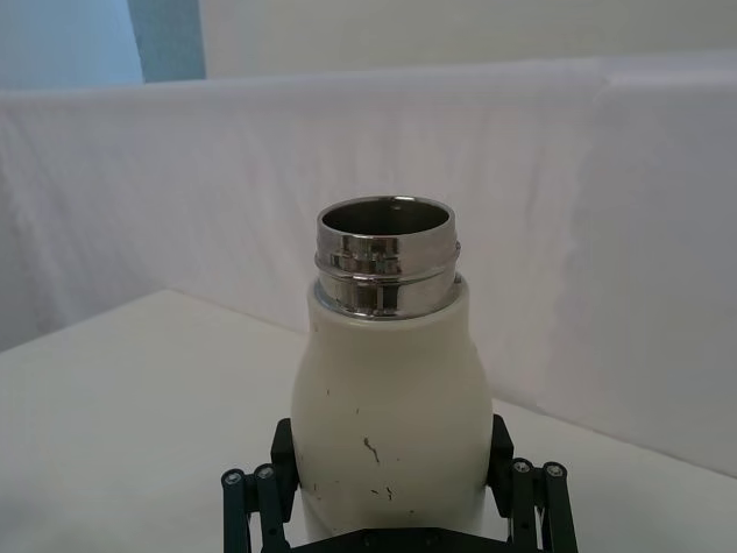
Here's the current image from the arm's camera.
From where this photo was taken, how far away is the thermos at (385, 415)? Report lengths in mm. approximately 129 millimetres
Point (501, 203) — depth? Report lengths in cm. approximately 39.6 centimetres
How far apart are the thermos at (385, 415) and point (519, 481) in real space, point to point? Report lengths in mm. approximately 52 millimetres
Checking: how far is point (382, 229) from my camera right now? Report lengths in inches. approximately 5.9 inches
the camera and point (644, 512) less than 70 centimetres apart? yes
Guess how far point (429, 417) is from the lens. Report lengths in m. approximately 0.130 metres
